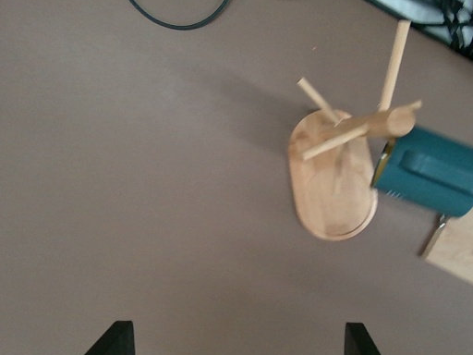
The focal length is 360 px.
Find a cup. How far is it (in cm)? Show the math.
Pixel: (428, 169)
Opposite edges: (420, 204), (446, 138)
Size in the image = √((446 - 420)² + (204 - 138)²) = 71 px
Actual size ≈ 7.2 cm
Depth = focal length · actual size / size in the image = 360 · 7.2 / 71 = 36.5 cm
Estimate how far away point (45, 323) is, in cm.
62.1
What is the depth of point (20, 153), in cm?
56.9
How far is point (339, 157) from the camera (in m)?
0.592
